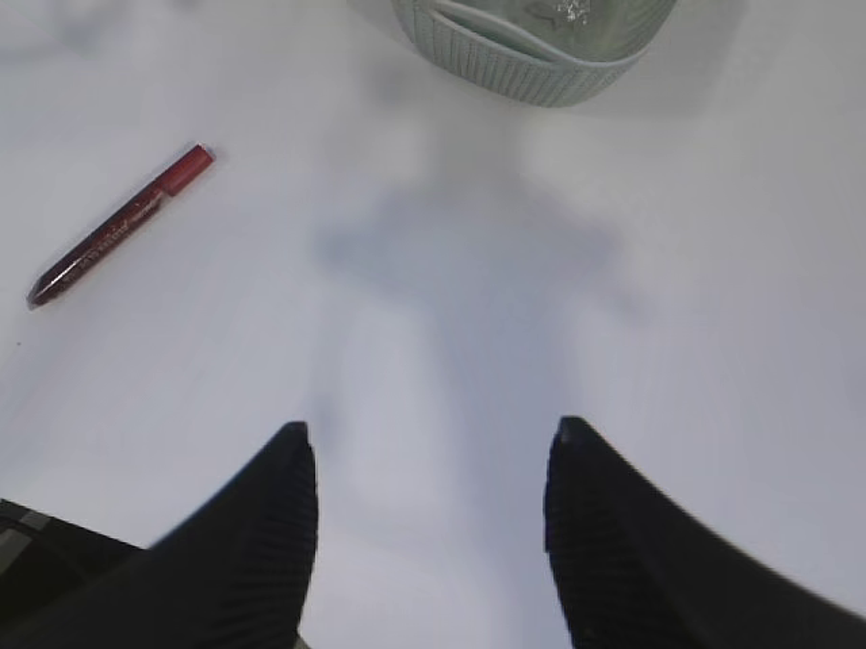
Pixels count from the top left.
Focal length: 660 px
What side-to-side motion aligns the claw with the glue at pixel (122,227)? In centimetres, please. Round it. The off-center distance of the glue at pixel (122,227) from the gripper centerline is 17 centimetres to the left.
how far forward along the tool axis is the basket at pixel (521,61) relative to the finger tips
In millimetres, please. The forward distance from the fingertips along the gripper's pointing direction to the basket at pixel (521,61) is 255 millimetres.
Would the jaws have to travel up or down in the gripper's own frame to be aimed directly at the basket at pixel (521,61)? In the end effector's frame, the vertical direction toward the basket at pixel (521,61) is up.
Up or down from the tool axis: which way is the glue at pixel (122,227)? In the tool frame, the vertical direction toward the glue at pixel (122,227) is down.
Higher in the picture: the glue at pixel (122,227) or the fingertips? In the picture, the glue at pixel (122,227) appears higher than the fingertips.
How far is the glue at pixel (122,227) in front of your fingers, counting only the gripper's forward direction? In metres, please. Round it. The fingertips would come level with the glue at pixel (122,227) after a forward move of 0.27 metres.
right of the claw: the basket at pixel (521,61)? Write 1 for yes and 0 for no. 1
